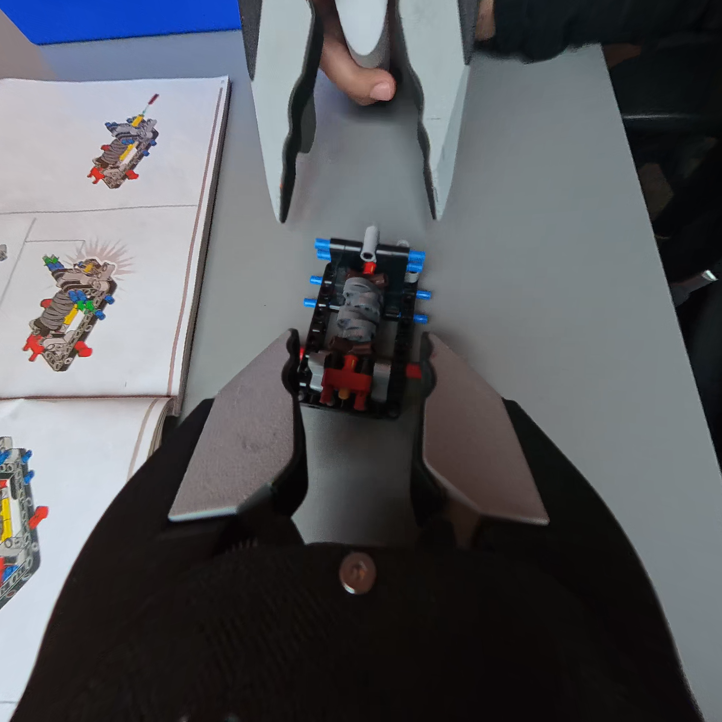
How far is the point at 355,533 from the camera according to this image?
145 mm

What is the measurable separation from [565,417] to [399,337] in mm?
98

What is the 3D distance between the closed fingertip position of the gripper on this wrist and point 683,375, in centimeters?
17.9

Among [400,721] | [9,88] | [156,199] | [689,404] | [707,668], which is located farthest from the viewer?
[9,88]

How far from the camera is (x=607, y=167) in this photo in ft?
0.700

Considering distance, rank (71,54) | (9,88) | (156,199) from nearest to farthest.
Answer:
(156,199) < (9,88) < (71,54)

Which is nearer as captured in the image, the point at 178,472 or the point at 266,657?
the point at 266,657

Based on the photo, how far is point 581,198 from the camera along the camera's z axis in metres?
0.205

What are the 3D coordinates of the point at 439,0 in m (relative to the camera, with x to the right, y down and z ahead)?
(0.034, -0.157, 0.132)

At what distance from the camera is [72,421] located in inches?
5.99

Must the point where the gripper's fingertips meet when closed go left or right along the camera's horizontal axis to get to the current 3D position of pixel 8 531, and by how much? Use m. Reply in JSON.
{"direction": "left", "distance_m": 0.164}

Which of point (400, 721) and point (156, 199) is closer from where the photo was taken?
point (400, 721)

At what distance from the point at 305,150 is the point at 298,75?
0.049m

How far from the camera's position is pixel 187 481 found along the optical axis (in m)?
0.068

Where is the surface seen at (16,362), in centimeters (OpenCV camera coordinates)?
(-19.3, 0.1, 17.0)

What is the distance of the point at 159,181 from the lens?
8.30 inches

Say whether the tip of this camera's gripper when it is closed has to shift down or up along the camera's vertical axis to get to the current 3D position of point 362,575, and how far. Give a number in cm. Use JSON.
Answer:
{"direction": "down", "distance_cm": 5.2}

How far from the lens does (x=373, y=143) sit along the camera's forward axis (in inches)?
8.83

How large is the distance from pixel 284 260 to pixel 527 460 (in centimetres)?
17.4

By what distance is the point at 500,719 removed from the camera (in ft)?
0.121

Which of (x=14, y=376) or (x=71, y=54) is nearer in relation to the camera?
(x=14, y=376)

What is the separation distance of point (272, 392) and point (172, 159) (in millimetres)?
225

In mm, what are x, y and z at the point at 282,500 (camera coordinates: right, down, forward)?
(-18, 32, 70)

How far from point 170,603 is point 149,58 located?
397mm

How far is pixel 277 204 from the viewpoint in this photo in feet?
0.566

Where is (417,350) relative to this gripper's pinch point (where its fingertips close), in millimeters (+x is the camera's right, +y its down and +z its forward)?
(33, 9, 21)

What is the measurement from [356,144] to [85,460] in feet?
0.843
